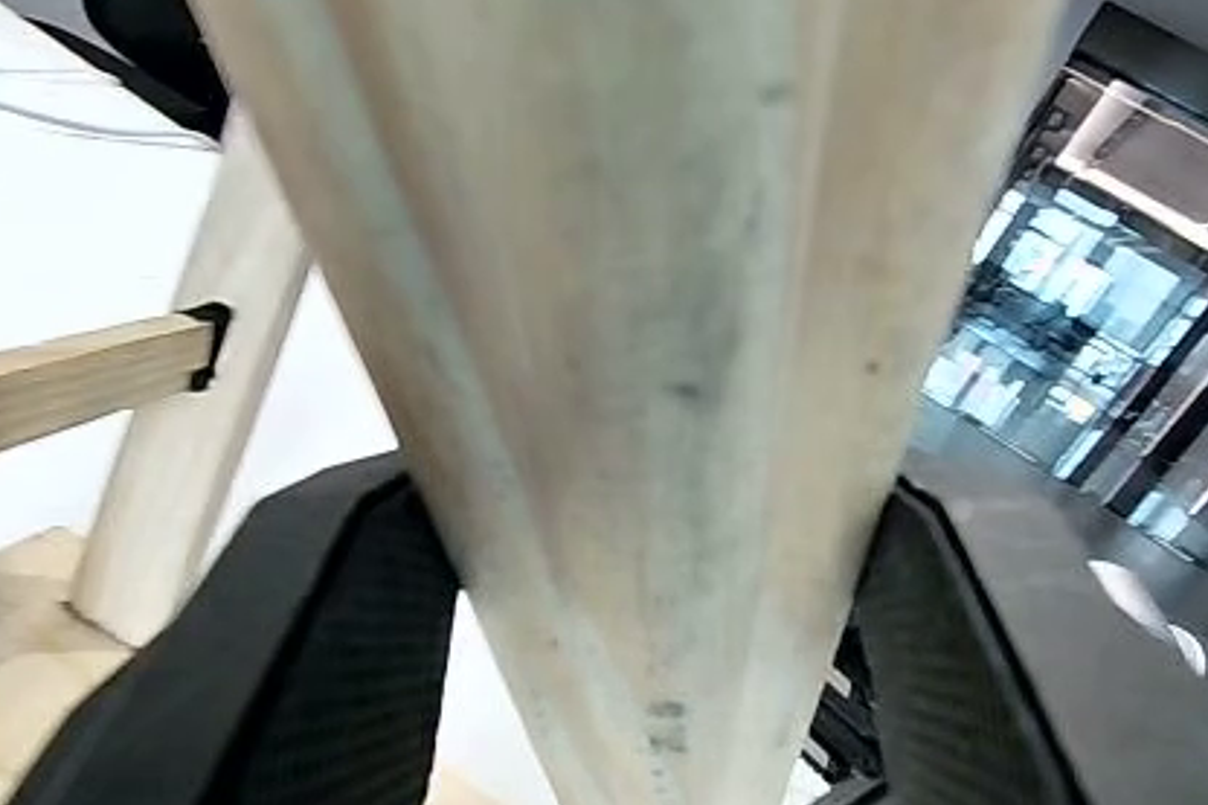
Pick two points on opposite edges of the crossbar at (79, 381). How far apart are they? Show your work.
True span ≈ 2.4 cm
Edges: (69, 336), (88, 421)
Apparent span = sqrt((88 - 69)^2 + (421 - 336)^2) = 87 px
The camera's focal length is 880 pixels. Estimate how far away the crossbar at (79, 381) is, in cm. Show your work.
Depth = focal length * true span / apparent span = 880 * 2.4 / 87 = 24.3 cm
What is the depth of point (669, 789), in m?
0.11
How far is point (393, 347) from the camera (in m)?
0.07
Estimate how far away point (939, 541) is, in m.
0.07
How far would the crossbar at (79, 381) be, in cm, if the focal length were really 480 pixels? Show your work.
Depth = focal length * true span / apparent span = 480 * 2.4 / 87 = 13.2 cm
